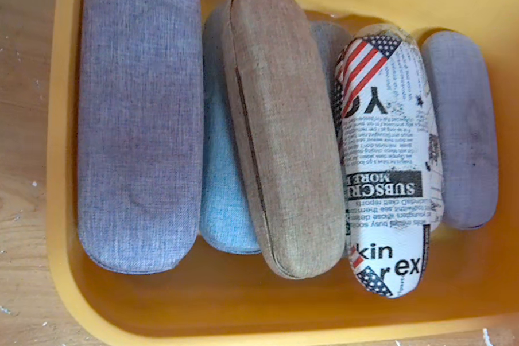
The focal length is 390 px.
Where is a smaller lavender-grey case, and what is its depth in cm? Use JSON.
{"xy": [462, 129], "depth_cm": 30.9}
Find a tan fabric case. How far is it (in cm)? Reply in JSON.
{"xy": [288, 135], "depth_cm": 21.2}
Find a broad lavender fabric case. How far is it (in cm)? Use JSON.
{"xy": [139, 117], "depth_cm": 19.6}
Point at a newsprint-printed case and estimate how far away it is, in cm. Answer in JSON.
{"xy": [387, 159], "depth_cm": 24.1}
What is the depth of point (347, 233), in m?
0.251
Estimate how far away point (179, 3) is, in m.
0.207
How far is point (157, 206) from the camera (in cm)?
19.2
